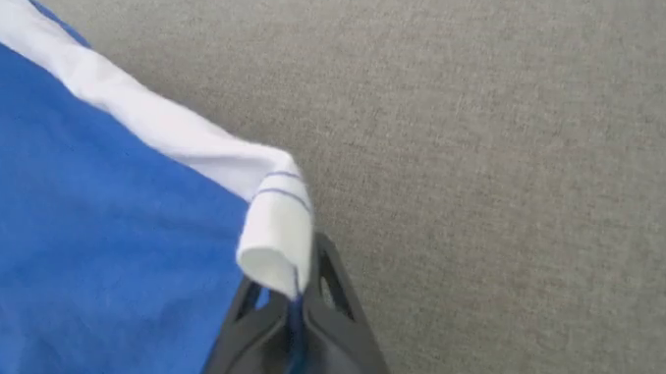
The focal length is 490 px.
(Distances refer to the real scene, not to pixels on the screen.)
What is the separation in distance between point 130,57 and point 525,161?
237 millimetres

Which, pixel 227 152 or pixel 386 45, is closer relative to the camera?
pixel 227 152

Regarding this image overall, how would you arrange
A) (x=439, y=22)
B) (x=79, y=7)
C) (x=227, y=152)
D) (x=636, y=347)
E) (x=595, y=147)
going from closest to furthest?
(x=227, y=152), (x=636, y=347), (x=595, y=147), (x=439, y=22), (x=79, y=7)

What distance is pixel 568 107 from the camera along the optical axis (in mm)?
226

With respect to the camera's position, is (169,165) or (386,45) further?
(386,45)

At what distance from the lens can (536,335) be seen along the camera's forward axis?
0.174 m

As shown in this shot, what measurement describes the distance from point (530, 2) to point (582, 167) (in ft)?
0.377

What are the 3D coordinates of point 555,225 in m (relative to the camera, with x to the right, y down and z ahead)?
(0.086, 0.015, 0.195)

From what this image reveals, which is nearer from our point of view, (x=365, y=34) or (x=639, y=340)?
(x=639, y=340)

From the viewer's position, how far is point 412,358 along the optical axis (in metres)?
0.176

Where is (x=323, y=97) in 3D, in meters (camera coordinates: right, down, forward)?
(-0.005, -0.046, 0.251)

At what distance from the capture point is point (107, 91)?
0.140m

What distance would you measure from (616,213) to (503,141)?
52mm

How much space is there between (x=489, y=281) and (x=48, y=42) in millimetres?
177

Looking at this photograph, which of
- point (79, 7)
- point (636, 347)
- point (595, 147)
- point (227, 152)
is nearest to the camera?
point (227, 152)

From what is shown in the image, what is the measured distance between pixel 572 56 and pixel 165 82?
0.217 meters

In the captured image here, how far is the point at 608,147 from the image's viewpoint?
211 mm

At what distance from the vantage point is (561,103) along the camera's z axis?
227mm

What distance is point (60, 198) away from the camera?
0.533 feet

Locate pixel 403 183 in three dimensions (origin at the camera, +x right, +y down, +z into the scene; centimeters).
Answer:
(3.0, -0.2, 21.5)

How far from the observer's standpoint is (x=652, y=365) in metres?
0.165

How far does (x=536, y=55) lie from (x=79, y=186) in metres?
0.217

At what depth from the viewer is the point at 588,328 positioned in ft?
0.569
